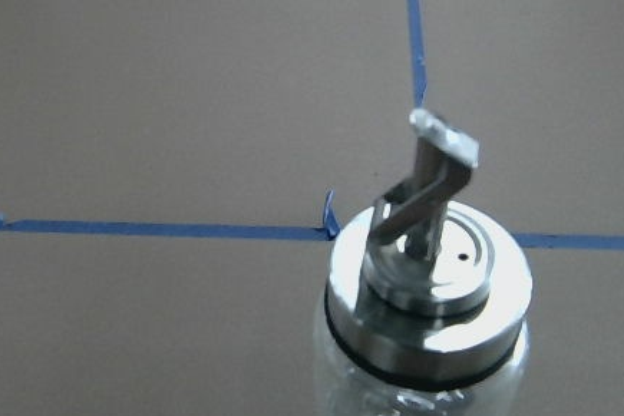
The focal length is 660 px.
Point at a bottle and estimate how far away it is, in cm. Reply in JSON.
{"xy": [421, 332], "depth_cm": 15.6}
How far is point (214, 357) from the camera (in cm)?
34.2
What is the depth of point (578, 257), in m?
0.375
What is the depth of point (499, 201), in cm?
40.6
